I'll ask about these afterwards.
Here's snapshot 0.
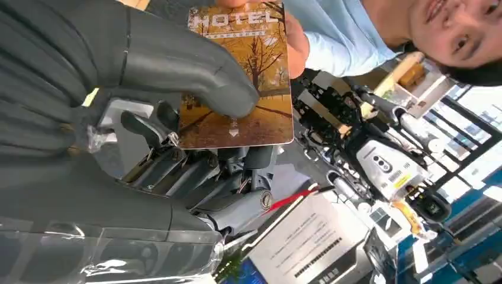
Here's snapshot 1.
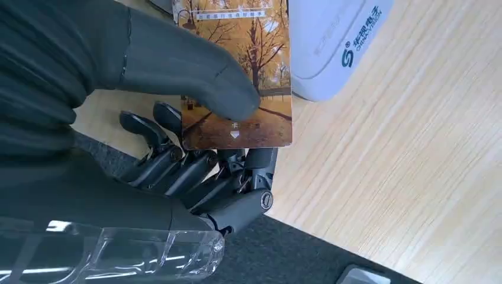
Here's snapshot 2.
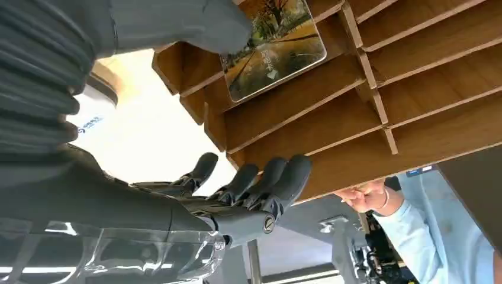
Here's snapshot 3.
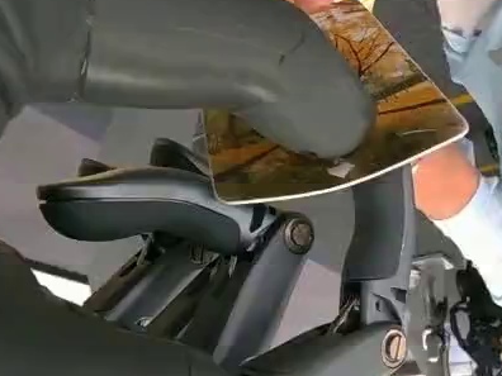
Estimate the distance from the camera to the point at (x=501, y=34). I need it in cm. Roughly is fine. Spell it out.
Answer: Seventy-three centimetres
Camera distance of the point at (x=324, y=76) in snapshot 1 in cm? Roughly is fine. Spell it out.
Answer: Sixteen centimetres
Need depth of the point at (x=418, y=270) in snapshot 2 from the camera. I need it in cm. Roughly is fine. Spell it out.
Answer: Sixty-nine centimetres
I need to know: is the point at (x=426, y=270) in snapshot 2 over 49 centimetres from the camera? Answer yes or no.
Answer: Yes
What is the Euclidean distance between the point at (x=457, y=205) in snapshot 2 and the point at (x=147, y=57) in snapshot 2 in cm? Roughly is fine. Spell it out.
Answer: Eighty-five centimetres
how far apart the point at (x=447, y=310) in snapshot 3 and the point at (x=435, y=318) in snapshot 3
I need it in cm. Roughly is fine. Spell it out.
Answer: Six centimetres
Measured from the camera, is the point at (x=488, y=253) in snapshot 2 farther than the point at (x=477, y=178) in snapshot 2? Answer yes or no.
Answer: Yes
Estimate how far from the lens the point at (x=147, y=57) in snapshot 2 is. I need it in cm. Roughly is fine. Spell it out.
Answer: Twenty-four centimetres
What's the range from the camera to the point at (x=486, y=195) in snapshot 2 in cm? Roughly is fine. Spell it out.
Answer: Twenty centimetres
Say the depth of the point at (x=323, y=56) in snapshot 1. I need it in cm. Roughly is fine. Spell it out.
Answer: Fifteen centimetres
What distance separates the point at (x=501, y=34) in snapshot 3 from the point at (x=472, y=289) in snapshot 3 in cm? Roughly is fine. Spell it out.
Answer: One hundred forty-five centimetres
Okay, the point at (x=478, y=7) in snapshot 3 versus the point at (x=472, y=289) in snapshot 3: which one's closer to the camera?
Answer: The point at (x=478, y=7) in snapshot 3
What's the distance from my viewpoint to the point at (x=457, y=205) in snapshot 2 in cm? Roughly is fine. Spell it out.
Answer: Seventy-one centimetres
